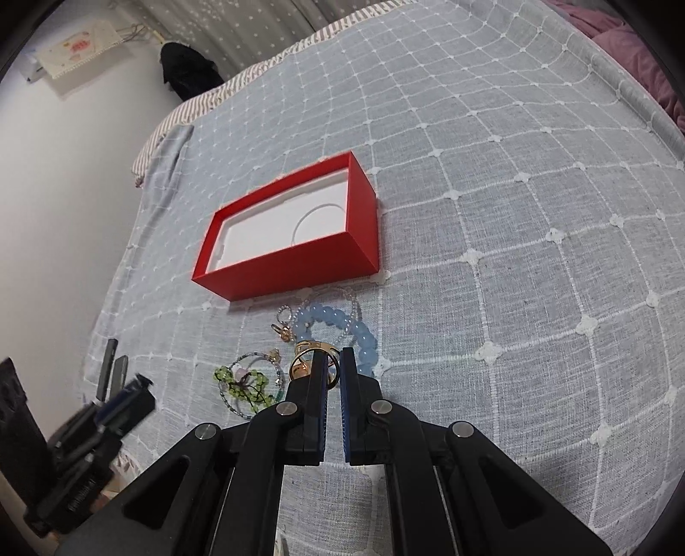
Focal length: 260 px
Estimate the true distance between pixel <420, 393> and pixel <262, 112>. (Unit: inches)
31.9
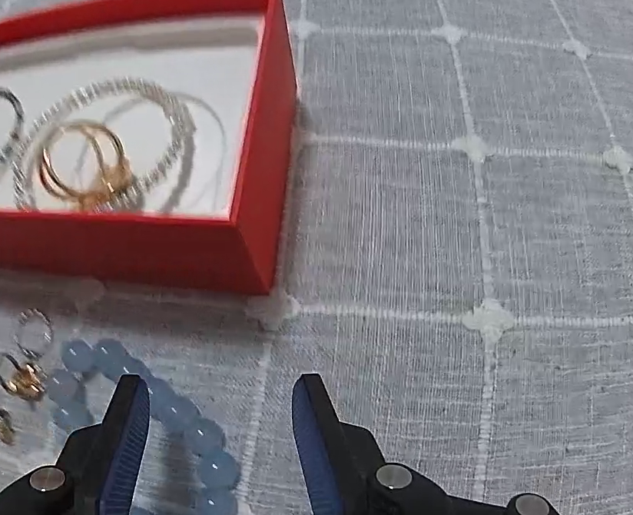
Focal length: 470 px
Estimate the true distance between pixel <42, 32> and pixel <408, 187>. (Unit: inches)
6.3
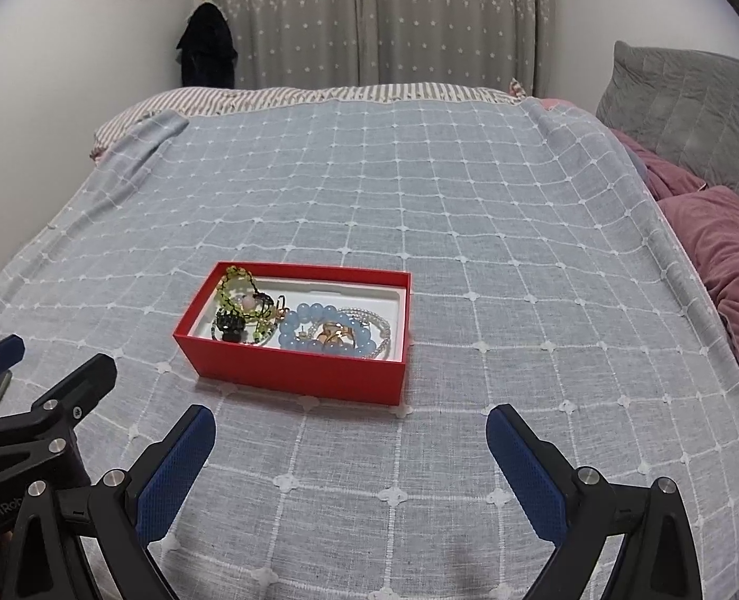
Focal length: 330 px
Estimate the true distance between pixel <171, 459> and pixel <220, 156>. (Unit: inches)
34.4
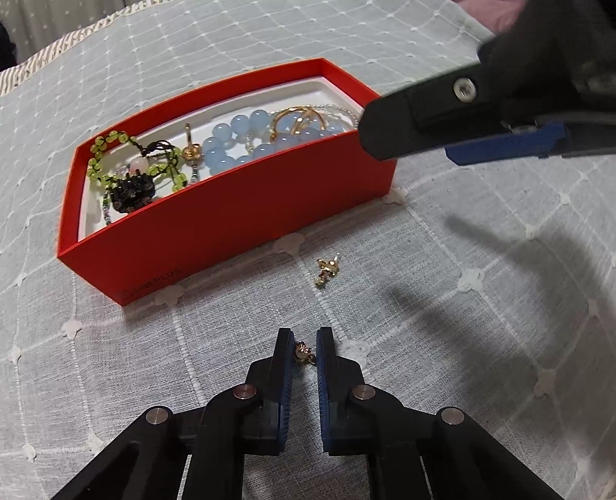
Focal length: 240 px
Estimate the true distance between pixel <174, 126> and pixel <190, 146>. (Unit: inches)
1.1
